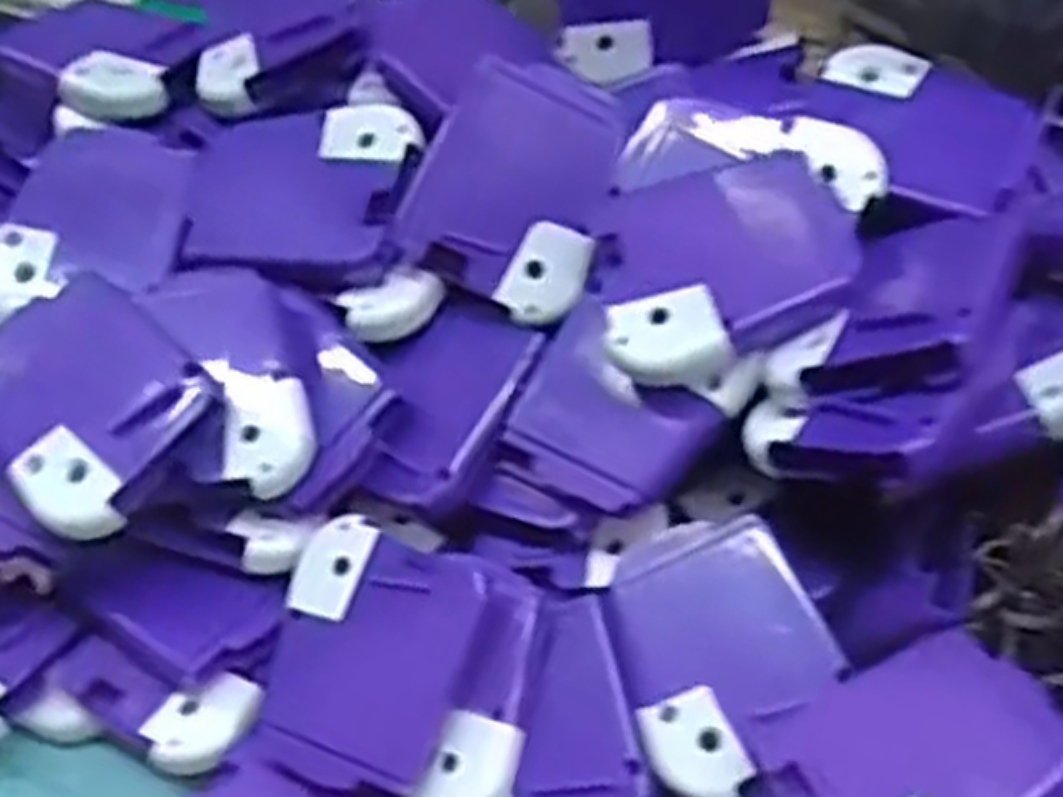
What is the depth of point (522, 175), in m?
0.33
